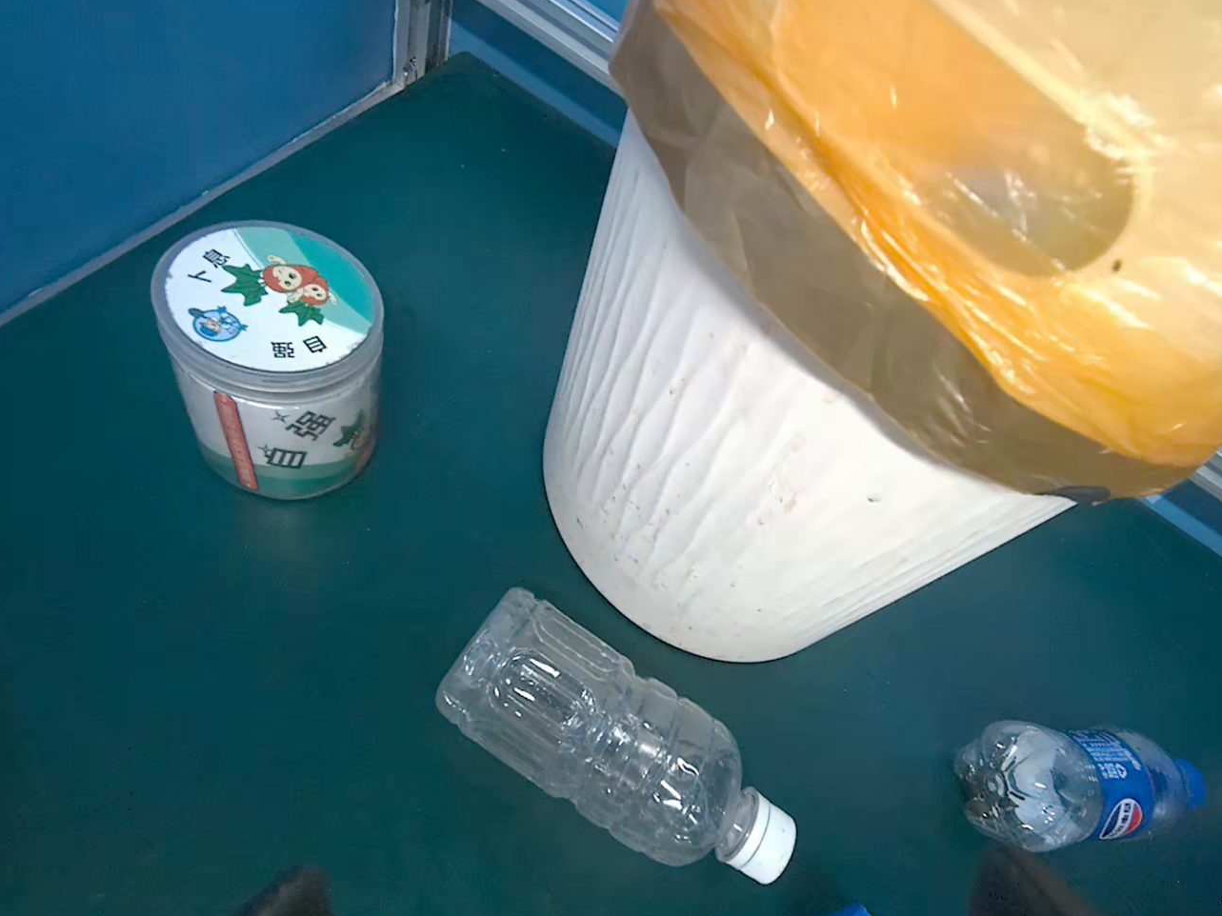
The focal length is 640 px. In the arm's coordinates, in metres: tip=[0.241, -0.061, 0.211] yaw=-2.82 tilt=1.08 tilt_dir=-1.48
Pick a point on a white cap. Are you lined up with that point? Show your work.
White cap: pixel (765, 842)
Going straight down, the gripper lands at: (444, 912)
Gap right in the image ≈ 0.121 m
Gap up in the image ≈ 0.024 m
Image right, in the arm's axes = (cos(yaw), sin(yaw)) = (cos(-2.82), sin(-2.82)) = (-0.949, -0.316)
Image up, in the arm's axes = (-sin(yaw), cos(yaw)) = (0.316, -0.949)
Move = gap right × image right + gap up × image up = 0.121 × (-0.949, -0.316) + 0.024 × (0.316, -0.949) = (-0.107, -0.061) m
New position = tip + move = (0.241, -0.061) + (-0.107, -0.061) = (0.134, -0.122) m
Length of the move = √((-0.107)² + (-0.061)²) = 0.123 m
Lined up (within 0.02 m)? 0.123 ≥ 0.02, so no
